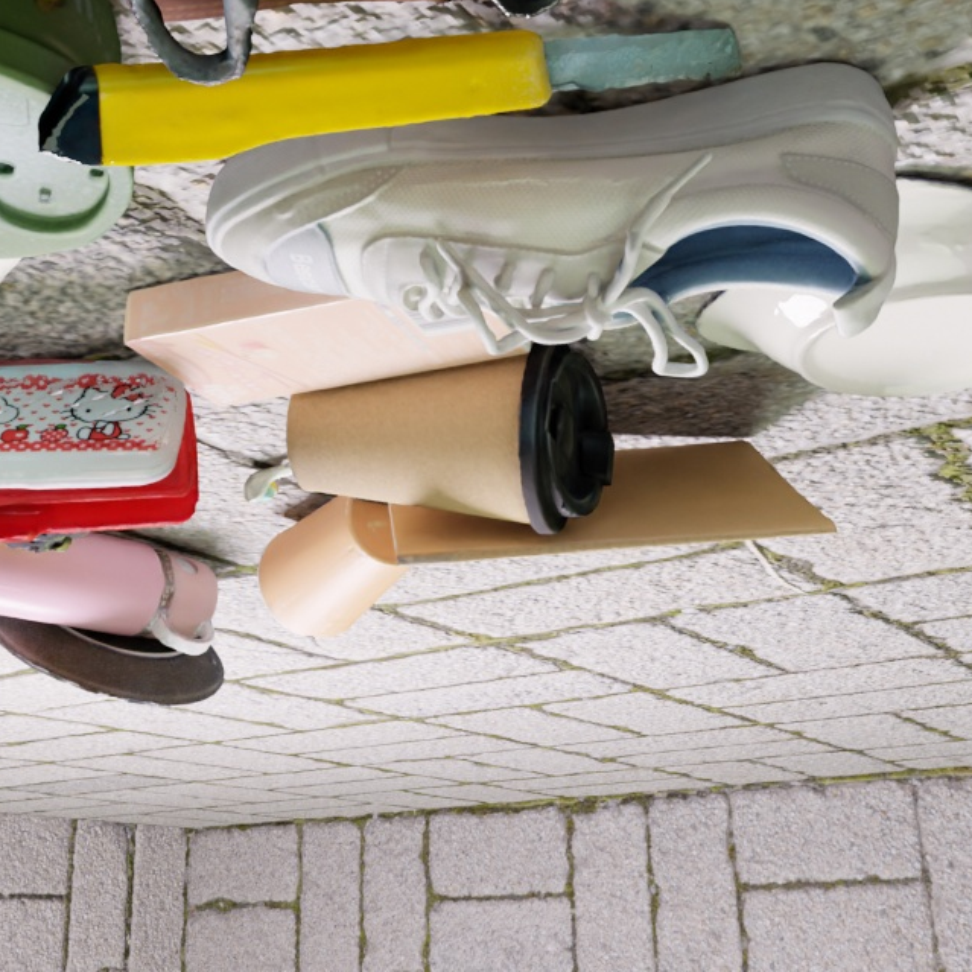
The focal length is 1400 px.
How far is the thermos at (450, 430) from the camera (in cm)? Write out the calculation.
Edges: (292, 475), (607, 411)
Actual span across the line of sight ≈ 15.2 cm
Span in pixels = √((607 - 292)² + (475 - 411)²) = 321 px
Distance = focal length · actual span / span in pixels = 1400 · 15.2 / 321 = 66.3 cm
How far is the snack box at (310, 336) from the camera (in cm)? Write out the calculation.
Edges: (126, 303), (496, 356)
Actual span across the line of sight ≈ 16.2 cm
Span in pixels = √((496 - 126)² + (356 - 303)²) = 374 px
Distance = focal length · actual span / span in pixels = 1400 · 16.2 / 374 = 60.6 cm
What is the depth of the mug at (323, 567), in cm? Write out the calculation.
Edges: (266, 605), (391, 522)
Actual span across the line of sight ≈ 9.4 cm
Span in pixels = √((391 - 266)² + (605 - 522)²) = 150 px
Distance = focal length · actual span / span in pixels = 1400 · 9.4 / 150 = 87.7 cm
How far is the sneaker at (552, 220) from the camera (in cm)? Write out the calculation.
Edges: (211, 250), (898, 150)
Actual span across the line of sight ≈ 24.0 cm
Span in pixels = √((898 - 211)² + (250 - 150)²) = 694 px
Distance = focal length · actual span / span in pixels = 1400 · 24.0 / 694 = 48.4 cm
